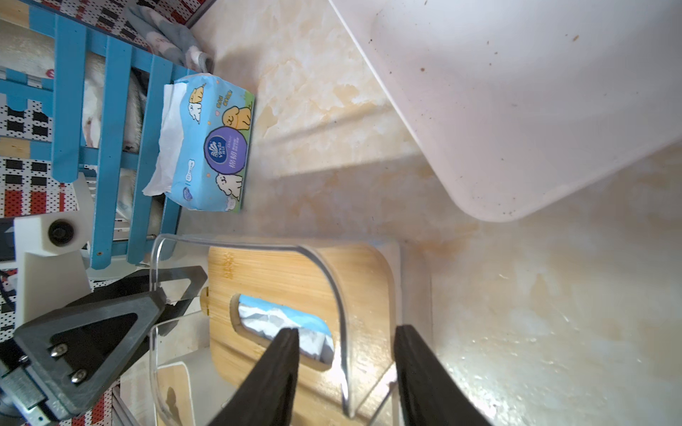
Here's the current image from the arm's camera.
Prompt: Going to the boxed light-blue tissue pack after the blue crib, would the gripper head right or left?
Response: right

Prompt: Which would survive longer if the image were gradually cropped from the right: the boxed light-blue tissue pack or the blue crib?
Response: the blue crib

